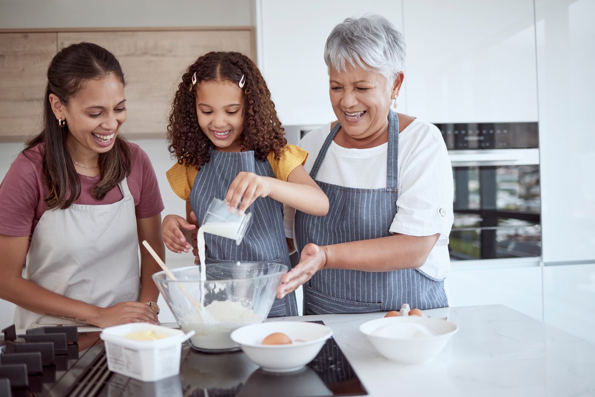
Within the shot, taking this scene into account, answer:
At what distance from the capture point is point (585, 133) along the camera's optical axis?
269cm

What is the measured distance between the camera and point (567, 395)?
79cm

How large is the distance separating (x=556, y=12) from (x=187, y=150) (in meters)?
2.16

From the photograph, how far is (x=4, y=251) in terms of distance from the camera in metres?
1.29

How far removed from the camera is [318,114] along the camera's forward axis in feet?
8.61

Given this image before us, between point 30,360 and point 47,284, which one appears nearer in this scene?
point 30,360

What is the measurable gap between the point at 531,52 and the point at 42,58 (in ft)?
8.27

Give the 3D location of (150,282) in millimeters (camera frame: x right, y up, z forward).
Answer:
(-426, -243, 1539)

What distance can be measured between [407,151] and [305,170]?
0.28 meters

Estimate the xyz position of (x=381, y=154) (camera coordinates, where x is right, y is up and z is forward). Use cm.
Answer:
(23, 12, 143)

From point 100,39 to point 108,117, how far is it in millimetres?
1704

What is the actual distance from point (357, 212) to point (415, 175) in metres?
0.18

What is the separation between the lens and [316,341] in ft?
2.75

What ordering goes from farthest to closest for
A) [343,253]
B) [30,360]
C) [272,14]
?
[272,14]
[343,253]
[30,360]

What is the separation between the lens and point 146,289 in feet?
4.99

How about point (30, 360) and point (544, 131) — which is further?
point (544, 131)

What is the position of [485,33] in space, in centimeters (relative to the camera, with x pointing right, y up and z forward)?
(94, 83, 267)

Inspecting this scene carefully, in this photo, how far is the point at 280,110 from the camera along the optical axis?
102 inches

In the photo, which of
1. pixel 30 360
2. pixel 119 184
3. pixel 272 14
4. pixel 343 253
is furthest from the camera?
pixel 272 14

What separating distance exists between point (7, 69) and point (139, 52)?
67 centimetres

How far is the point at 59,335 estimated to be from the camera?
1027 mm

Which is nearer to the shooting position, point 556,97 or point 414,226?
point 414,226

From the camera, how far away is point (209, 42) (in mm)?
2877
